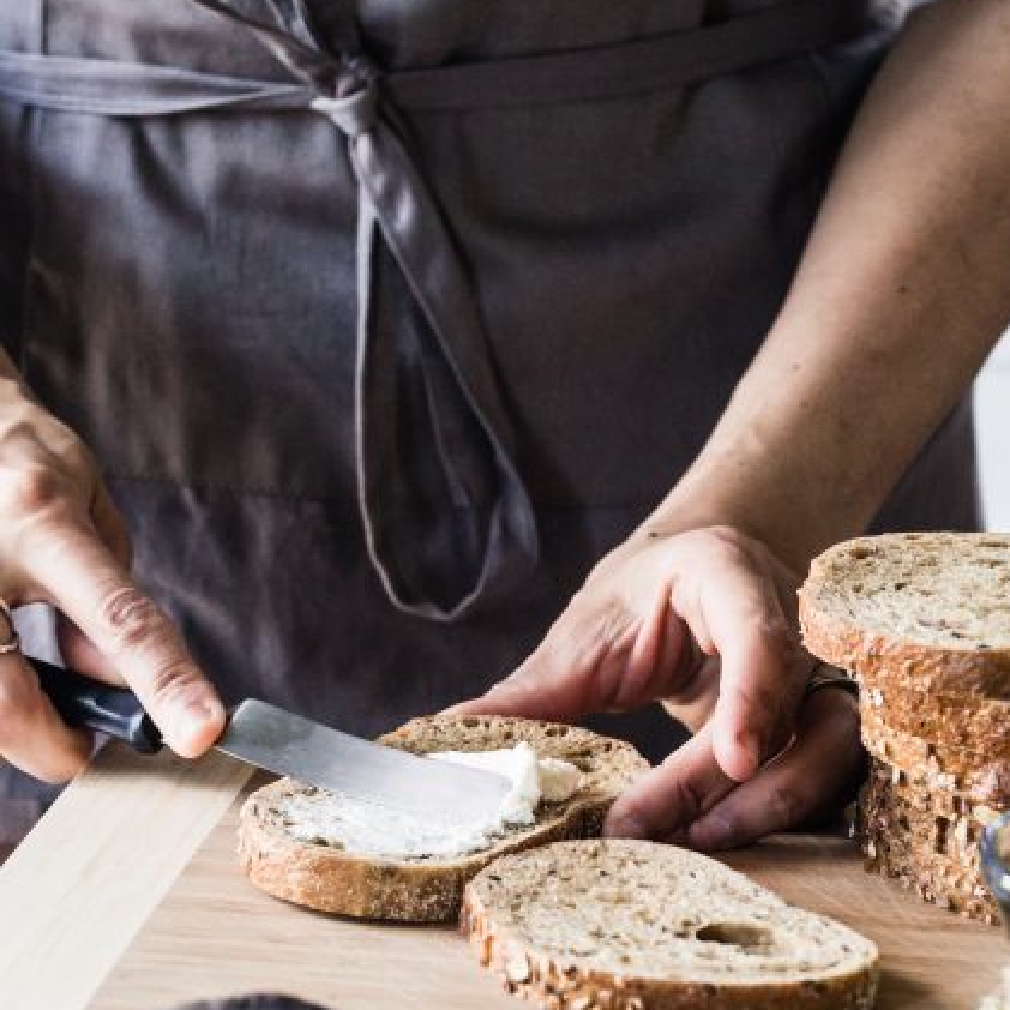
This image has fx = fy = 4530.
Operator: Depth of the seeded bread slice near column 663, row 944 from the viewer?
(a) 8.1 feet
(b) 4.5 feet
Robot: (b) 4.5 feet
